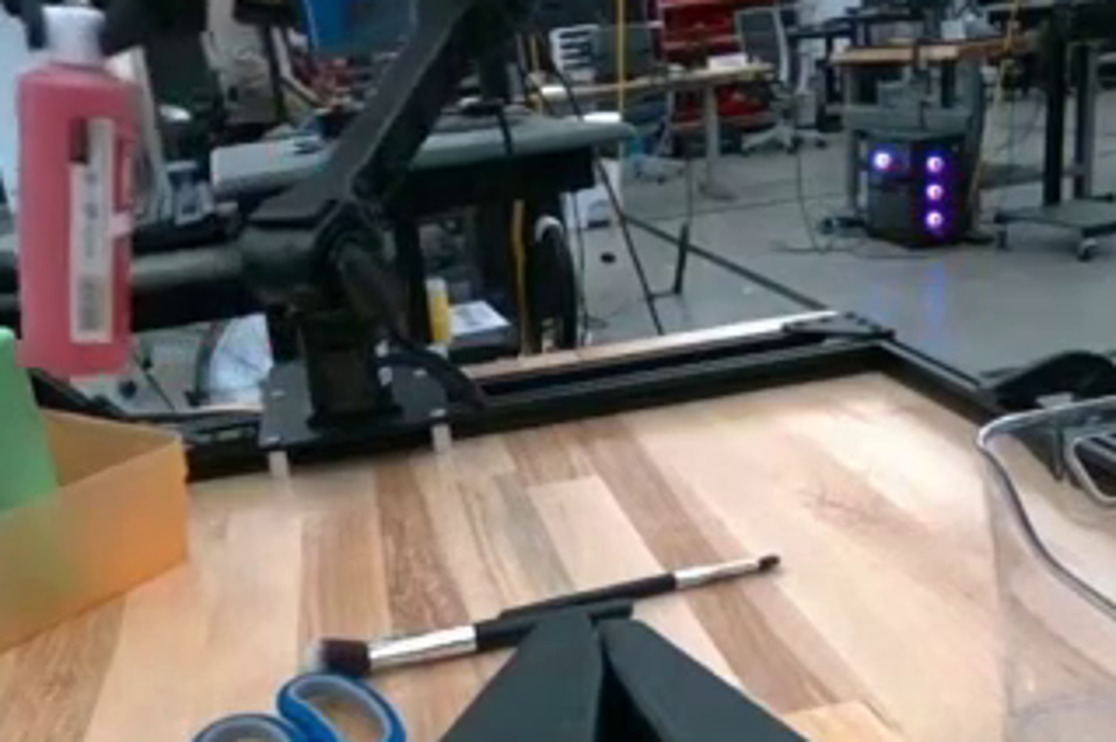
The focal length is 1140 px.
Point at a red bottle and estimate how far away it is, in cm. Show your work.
Pixel: (75, 159)
Edge pixels: (73, 376), (82, 8)
Size in the image = √((82 - 73)² + (376 - 8)²) = 368 px
Physical size ≈ 16.3 cm
Distance from the camera = focal length × physical size / size in the image = 1140 × 16.3 / 368 = 50.5 cm
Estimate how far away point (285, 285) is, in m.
0.717
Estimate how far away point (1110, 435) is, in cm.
57.2
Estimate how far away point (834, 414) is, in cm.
71.2
